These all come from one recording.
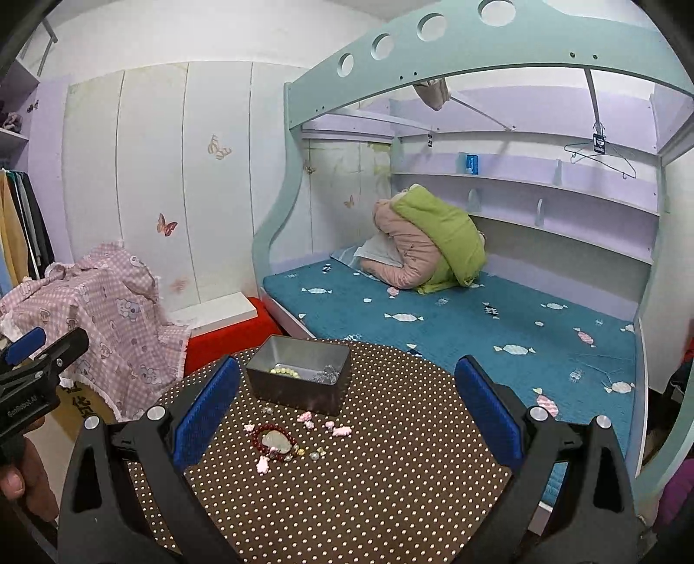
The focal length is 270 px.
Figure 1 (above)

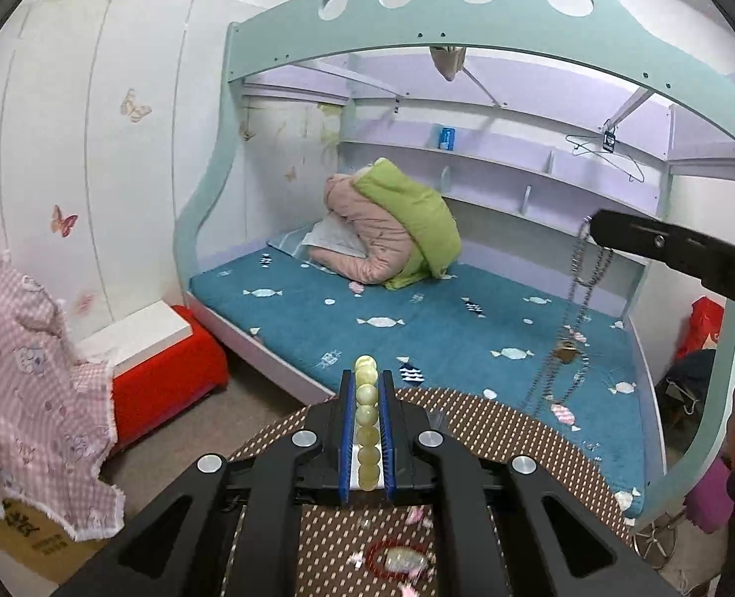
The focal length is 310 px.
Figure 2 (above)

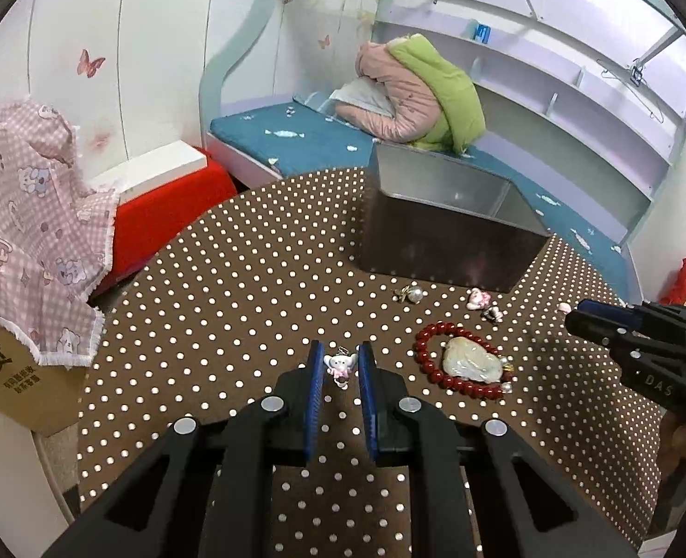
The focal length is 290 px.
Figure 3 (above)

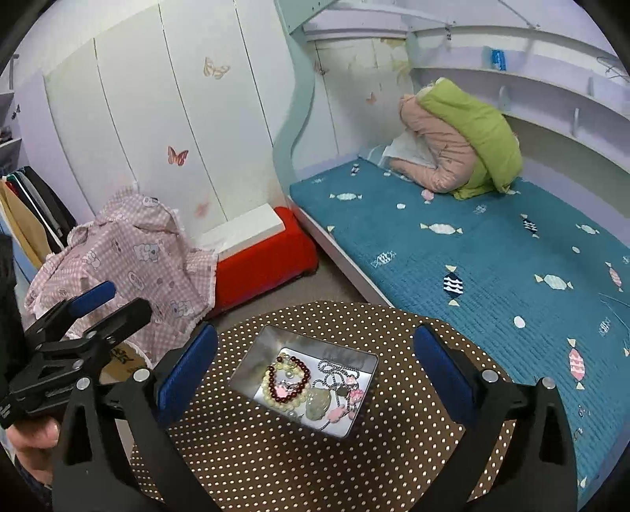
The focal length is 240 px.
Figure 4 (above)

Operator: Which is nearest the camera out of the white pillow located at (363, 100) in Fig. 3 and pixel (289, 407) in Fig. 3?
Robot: Pixel (289, 407) in Fig. 3 sits closer.
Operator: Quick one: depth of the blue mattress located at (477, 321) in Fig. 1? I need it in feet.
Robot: Around 3.5 ft.
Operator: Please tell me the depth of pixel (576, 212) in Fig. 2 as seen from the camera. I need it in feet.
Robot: Maybe 4.0 ft.
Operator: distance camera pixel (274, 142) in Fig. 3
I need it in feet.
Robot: Roughly 3.2 ft from the viewpoint.
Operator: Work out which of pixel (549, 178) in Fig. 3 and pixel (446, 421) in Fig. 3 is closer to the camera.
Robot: That's pixel (446, 421) in Fig. 3.
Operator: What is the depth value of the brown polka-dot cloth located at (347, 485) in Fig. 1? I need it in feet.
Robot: Close to 0.8 ft.
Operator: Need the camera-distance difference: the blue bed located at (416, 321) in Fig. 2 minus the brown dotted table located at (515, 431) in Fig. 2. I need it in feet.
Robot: The blue bed located at (416, 321) in Fig. 2 is farther by 2.5 ft.
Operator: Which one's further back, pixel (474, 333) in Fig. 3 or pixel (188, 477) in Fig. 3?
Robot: I'd go with pixel (474, 333) in Fig. 3.
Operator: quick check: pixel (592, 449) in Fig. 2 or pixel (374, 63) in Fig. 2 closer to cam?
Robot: Pixel (592, 449) in Fig. 2 is closest.
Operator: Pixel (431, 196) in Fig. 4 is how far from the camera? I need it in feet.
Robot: Roughly 3.4 ft.
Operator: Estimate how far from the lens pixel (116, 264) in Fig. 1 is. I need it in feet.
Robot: Its depth is about 2.8 ft.
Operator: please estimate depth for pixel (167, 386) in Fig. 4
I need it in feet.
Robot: That's 0.2 ft.
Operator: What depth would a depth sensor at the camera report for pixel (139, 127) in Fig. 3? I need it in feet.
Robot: The depth is 2.8 ft.
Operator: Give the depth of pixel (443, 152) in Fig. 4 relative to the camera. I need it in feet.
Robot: Roughly 3.0 ft from the viewpoint.
